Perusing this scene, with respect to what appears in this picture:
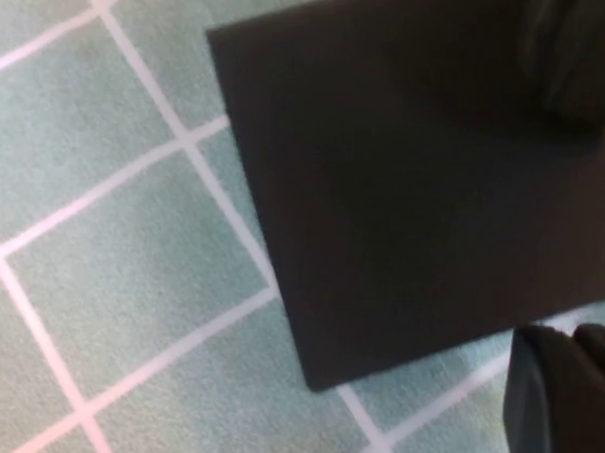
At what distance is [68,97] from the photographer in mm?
156

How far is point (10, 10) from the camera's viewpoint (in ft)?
0.532

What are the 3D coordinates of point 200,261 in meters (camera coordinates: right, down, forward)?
(-0.023, 0.008, 0.146)

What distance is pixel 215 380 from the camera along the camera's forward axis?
0.457 ft

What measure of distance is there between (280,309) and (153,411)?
3.4 centimetres

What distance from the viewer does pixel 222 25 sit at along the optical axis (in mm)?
161

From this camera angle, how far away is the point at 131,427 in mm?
137

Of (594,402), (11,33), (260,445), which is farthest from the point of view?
(11,33)

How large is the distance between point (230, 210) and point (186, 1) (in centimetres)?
5.5

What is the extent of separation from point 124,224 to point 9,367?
3.8 centimetres

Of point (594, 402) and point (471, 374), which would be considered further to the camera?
point (471, 374)

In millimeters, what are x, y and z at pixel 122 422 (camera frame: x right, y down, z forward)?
(-38, 41, 137)

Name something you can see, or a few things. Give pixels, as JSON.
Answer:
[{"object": "flat lid", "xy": [406, 177]}]

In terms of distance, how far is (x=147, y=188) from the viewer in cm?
15.1

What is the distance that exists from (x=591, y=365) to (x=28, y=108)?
131 millimetres

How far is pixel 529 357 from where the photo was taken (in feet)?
0.328

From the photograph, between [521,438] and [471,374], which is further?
[471,374]

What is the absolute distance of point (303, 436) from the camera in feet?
0.447
